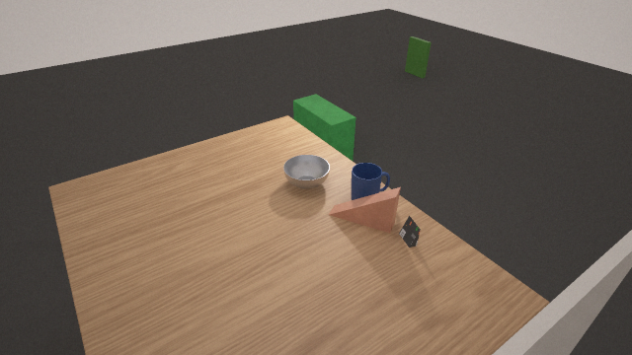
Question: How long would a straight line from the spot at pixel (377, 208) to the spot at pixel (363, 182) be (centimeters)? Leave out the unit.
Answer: 10

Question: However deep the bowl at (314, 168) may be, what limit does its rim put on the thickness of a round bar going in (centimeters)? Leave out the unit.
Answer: 14

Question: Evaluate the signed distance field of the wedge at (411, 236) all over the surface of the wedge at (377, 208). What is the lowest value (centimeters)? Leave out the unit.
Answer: 2

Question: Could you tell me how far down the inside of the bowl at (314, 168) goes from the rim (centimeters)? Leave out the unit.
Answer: 6

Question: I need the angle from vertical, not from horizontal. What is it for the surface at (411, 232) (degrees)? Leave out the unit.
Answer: 21

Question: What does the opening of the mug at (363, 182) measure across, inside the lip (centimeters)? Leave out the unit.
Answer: 8

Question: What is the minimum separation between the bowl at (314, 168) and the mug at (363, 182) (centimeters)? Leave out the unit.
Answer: 8

